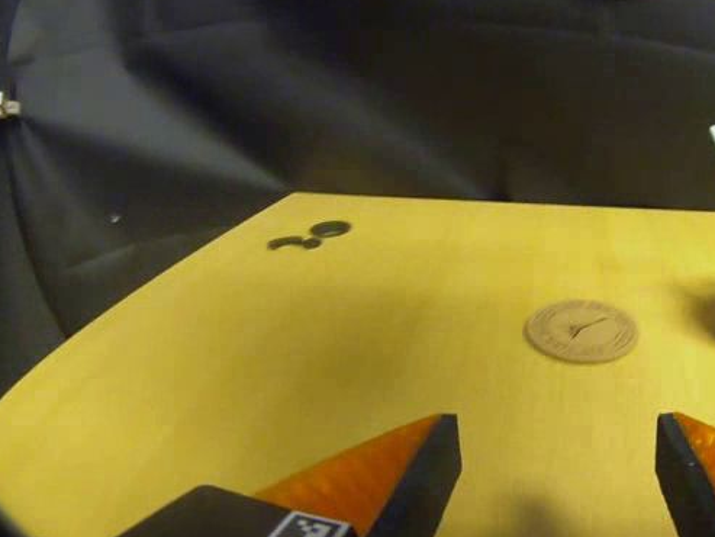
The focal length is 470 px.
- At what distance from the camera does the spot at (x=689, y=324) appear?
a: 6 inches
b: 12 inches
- b
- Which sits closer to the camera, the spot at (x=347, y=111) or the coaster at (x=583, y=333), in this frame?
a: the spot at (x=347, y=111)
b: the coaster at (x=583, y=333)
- b
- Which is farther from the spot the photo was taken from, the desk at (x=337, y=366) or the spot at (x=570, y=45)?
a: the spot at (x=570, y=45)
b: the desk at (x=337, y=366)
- a
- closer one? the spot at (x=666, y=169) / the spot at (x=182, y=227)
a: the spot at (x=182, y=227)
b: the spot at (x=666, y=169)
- b
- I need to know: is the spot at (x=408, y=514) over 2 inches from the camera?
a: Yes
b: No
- a
